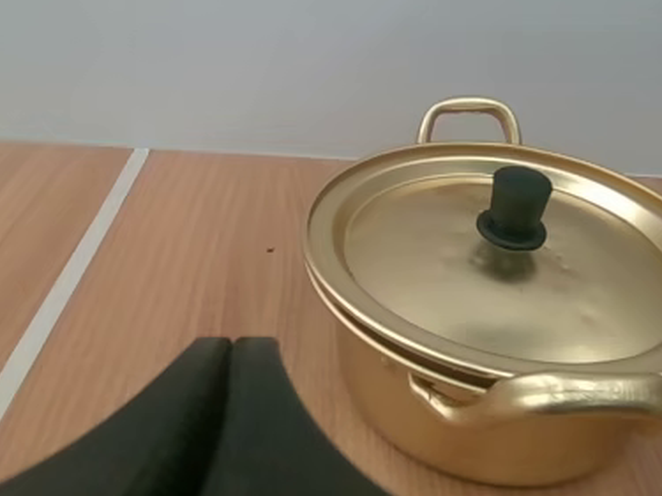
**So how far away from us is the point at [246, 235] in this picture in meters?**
0.411 m

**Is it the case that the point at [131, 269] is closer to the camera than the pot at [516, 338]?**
nope

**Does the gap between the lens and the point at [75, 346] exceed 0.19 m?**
yep

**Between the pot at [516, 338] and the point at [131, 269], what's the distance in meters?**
0.222 m

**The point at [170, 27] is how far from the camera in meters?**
0.442 m

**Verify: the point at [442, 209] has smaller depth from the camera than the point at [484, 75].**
yep

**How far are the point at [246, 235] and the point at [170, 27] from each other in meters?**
0.152 m

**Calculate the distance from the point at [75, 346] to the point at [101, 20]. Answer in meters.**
0.231 m

